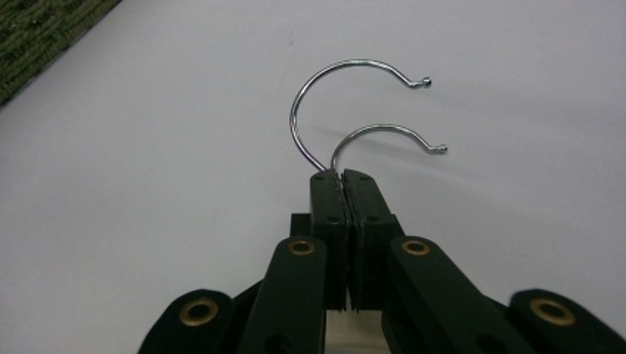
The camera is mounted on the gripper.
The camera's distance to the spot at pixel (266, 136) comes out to 16.9 centimetres.
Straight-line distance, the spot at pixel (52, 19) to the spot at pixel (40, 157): 11.1 centimetres.
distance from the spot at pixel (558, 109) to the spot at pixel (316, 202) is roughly 13.1 centimetres
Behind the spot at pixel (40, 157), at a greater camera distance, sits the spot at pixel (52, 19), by 3.8 centimetres.
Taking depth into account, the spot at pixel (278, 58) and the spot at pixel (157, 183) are 10.2 centimetres apart.
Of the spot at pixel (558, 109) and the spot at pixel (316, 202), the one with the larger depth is the spot at pixel (558, 109).
